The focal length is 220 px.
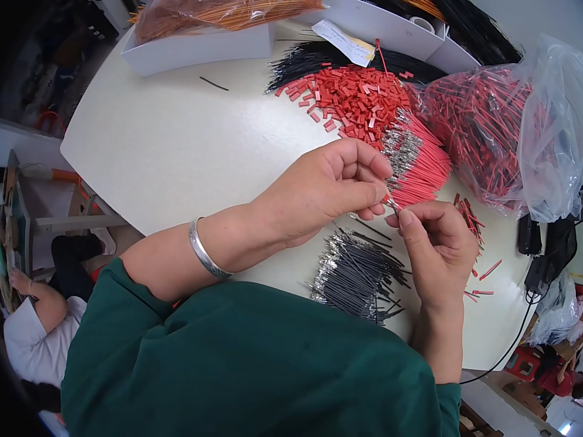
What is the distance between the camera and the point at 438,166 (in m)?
0.235

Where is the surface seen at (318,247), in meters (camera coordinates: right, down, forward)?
(0.033, 0.035, 0.268)

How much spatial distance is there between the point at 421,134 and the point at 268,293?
26.3cm

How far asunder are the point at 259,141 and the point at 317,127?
0.239 ft

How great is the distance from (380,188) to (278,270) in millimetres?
154

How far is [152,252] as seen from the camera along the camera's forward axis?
0.203m

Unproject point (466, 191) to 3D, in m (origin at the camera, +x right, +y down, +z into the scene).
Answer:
(0.264, -0.042, 0.262)

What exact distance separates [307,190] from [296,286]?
144mm

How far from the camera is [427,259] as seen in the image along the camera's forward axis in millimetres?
168

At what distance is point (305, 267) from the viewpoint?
0.268 meters

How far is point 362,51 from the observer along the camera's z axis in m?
0.240

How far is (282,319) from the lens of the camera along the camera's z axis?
18.6 centimetres

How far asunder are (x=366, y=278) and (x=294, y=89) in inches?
9.92

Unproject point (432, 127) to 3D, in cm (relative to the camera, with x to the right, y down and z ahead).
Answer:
(18.4, -12.3, 23.6)

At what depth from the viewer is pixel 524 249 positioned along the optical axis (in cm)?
25.4

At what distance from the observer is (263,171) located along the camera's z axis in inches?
10.43

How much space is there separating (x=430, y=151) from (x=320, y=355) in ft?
0.858

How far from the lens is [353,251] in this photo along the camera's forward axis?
25.2cm
